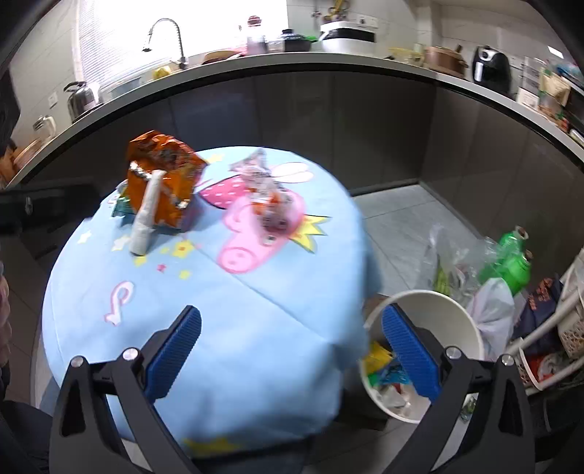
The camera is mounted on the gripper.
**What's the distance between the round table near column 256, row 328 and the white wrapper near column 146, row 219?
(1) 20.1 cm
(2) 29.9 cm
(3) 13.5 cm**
1

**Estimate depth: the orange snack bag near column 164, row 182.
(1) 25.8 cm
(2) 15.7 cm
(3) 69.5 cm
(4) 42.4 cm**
1

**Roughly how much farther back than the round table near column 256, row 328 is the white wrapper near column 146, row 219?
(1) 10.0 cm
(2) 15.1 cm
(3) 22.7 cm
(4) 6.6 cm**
4

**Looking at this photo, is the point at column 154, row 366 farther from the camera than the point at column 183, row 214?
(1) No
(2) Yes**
1

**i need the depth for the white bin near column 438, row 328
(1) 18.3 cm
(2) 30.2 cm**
2

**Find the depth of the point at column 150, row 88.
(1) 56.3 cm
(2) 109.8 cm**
1

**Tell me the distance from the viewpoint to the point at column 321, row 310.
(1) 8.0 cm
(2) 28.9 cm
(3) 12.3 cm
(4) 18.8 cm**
4

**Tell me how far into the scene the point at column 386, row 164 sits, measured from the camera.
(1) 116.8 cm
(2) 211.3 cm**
1

